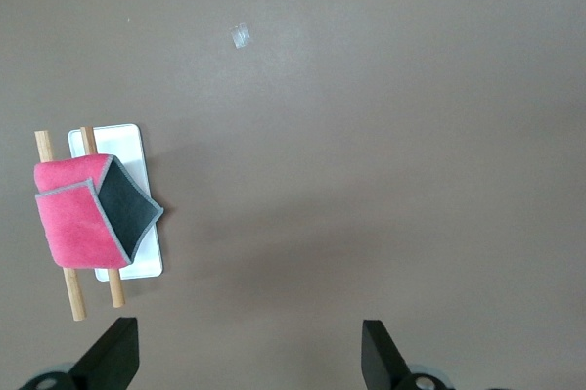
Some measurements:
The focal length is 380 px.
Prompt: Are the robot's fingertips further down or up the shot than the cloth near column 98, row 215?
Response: down

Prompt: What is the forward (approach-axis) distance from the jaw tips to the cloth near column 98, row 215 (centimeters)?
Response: 30.4

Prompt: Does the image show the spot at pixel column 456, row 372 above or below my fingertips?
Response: below

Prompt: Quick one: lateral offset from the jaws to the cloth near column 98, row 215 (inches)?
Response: left by 8.3

